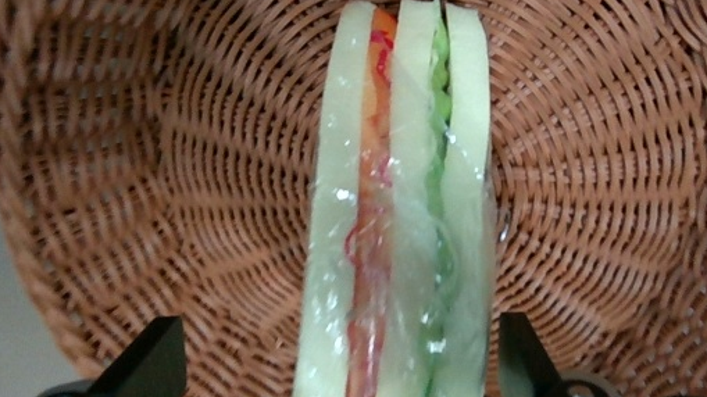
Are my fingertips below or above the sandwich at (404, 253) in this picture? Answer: Below.
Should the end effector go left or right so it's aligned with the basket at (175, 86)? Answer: Left.
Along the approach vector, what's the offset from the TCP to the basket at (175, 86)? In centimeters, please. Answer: 6.0 cm.
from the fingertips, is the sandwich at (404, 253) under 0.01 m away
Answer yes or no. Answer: No.
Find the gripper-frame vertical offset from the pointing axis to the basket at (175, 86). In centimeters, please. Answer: Up by 6.8 cm.
